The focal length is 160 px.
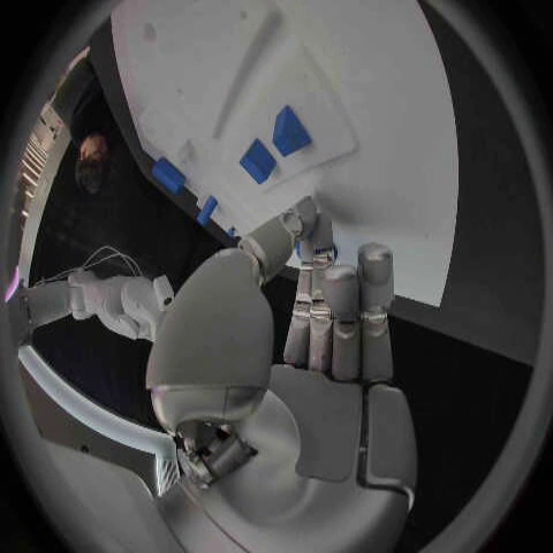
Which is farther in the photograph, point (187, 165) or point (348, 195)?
point (187, 165)

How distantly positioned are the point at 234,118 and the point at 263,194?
0.07m

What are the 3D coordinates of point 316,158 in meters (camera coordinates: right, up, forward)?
(0.023, 0.058, 0.084)

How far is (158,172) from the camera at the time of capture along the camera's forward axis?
19.9 cm

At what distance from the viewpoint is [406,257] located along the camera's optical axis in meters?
0.11

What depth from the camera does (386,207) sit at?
3.54 inches

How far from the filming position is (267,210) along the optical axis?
0.600 feet

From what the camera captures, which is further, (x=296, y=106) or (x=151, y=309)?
(x=151, y=309)

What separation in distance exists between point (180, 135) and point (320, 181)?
0.17 metres

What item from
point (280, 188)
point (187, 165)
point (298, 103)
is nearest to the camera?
point (298, 103)

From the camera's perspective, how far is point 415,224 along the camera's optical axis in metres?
0.08

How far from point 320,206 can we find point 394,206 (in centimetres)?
6.3

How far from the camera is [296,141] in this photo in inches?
2.73

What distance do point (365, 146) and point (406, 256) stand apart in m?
0.09

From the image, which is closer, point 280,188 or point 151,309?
point 280,188

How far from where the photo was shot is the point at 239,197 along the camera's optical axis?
19.1cm

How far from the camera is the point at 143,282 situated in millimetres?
258

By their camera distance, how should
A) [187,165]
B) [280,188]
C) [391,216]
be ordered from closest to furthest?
[391,216], [280,188], [187,165]

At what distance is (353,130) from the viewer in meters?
0.07

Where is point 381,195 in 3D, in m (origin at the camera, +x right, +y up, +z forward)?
(0.068, 0.043, 0.085)

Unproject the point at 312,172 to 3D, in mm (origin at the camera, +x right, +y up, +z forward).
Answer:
(24, 61, 103)

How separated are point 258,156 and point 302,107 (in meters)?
0.04
